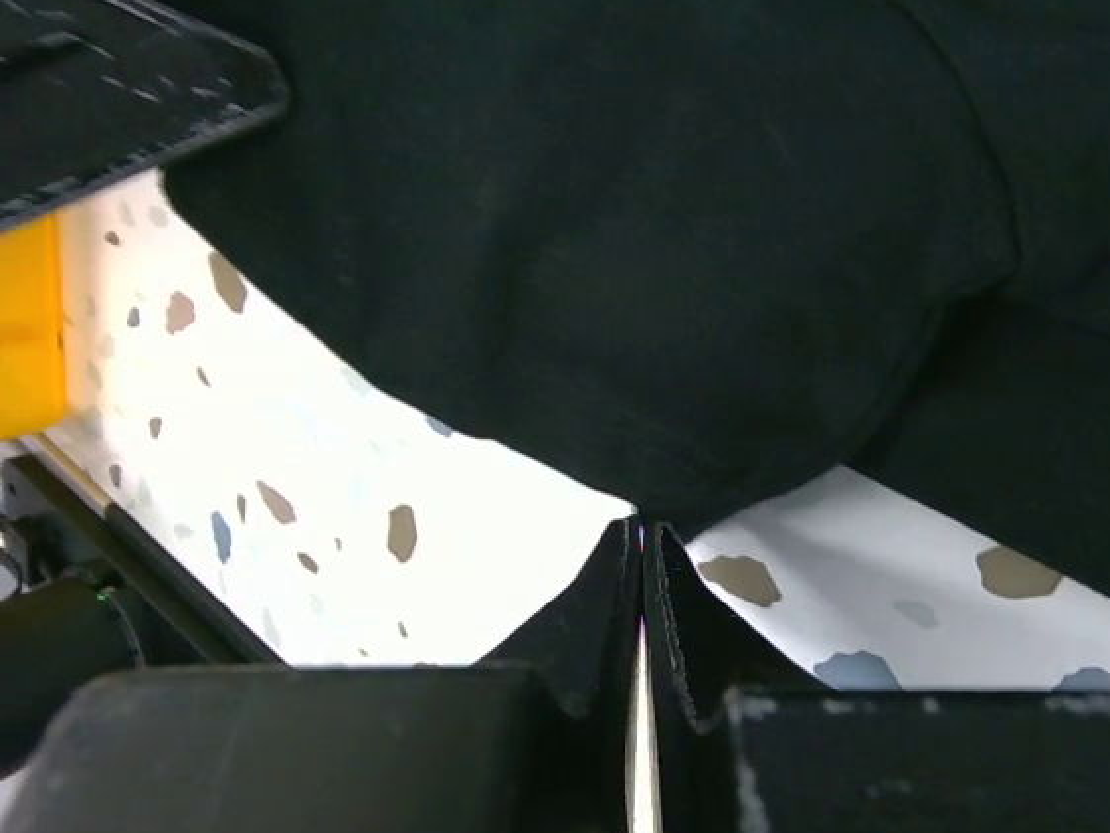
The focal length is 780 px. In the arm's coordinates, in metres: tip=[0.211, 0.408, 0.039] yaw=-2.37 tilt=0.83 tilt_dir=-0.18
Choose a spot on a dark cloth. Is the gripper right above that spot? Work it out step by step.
Dark cloth: pixel (657, 222)
Going straight down, the gripper lands at: (691, 514)
Error right in the image ~ -0.001 m
Error up in the image ~ 0.059 m
Image right, in the arm's axes = (cos(yaw), sin(yaw)) = (cos(-2.37), sin(-2.37)) = (-0.717, -0.697)
Image up, in the arm's axes = (-sin(yaw), cos(yaw)) = (0.697, -0.717)
Move = error right * image right + error up * image up = -0.001 * (-0.717, -0.697) + 0.059 * (0.697, -0.717) = (0.042, -0.042) m
New position = tip + move = (0.211, 0.408) + (0.042, -0.042) = (0.253, 0.366) m
Length of the move = sqrt(0.042**2 + (-0.042)**2) = 0.059 m
Lined up (within 0.02 m)? 0.059 >= 0.02, so no
